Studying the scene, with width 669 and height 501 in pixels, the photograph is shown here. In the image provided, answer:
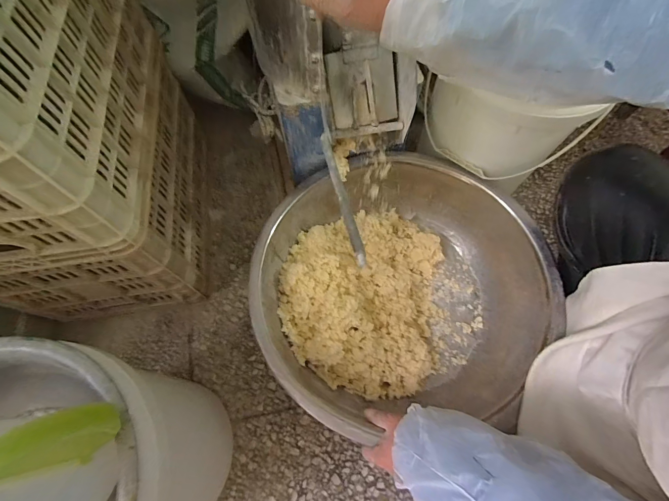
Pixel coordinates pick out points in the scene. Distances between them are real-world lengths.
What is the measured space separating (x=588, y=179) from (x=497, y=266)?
0.925 ft

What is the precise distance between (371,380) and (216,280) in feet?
1.374

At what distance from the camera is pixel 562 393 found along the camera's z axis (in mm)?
446

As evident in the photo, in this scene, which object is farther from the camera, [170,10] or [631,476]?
[170,10]

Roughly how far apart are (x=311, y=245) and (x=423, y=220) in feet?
0.949

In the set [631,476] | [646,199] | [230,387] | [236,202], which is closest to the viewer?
[631,476]

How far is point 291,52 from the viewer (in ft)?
1.503

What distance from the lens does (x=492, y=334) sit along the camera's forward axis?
66.4 cm

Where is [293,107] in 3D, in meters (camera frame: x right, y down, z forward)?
(-0.069, -0.240, 0.532)

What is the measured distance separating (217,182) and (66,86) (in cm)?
48.9

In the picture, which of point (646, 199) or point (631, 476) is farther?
point (646, 199)

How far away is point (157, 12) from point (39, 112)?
1.604 ft

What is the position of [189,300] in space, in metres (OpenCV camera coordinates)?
(-0.318, 0.109, 0.692)

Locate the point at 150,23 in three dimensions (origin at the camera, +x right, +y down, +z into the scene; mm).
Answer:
(-374, -463, 645)

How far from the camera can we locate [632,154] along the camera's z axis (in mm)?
434

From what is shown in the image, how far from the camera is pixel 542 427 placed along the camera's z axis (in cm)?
42.8

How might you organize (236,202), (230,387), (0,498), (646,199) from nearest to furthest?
(0,498) < (646,199) < (230,387) < (236,202)

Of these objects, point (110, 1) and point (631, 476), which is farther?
point (110, 1)

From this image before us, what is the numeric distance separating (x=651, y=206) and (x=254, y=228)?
71.9 cm

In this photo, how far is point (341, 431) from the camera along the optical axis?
0.483 m

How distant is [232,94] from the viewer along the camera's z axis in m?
0.817

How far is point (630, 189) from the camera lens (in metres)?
0.419

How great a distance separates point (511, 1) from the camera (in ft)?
0.786
